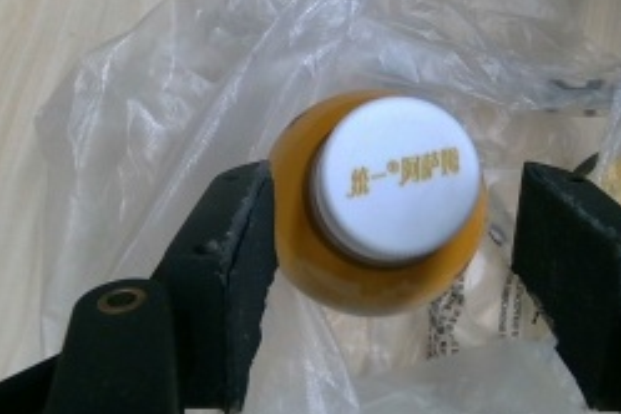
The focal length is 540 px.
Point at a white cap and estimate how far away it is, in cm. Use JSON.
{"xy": [397, 168], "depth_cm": 8.4}
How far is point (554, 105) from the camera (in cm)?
24.0
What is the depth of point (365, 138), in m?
0.082
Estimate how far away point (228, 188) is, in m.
0.091
